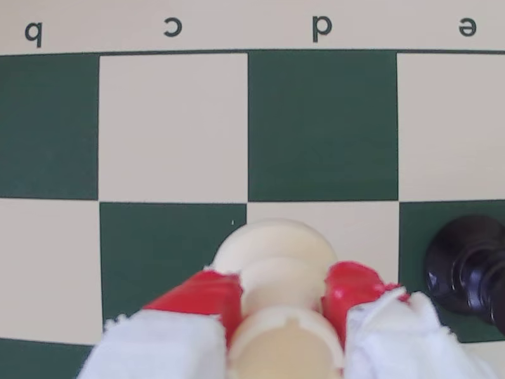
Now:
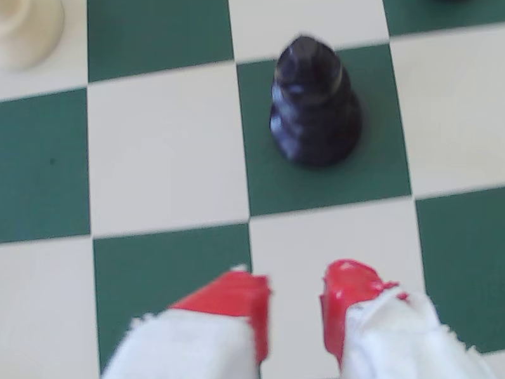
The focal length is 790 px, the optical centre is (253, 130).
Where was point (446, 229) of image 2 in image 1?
out of view
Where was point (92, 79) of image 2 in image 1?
out of view
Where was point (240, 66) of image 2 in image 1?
out of view
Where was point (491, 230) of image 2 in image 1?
out of view
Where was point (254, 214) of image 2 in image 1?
out of view
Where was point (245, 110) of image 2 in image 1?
out of view
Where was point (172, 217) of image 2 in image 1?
out of view
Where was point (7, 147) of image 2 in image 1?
out of view
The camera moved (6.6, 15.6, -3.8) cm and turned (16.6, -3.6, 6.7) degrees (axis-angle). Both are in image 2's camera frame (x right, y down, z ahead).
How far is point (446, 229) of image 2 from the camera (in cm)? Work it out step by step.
In image 1: out of view, so can't triangulate
Estimated depth ≈ 17.6 cm
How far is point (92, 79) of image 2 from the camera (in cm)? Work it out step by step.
In image 1: out of view, so can't triangulate
Estimated depth ≈ 19.7 cm
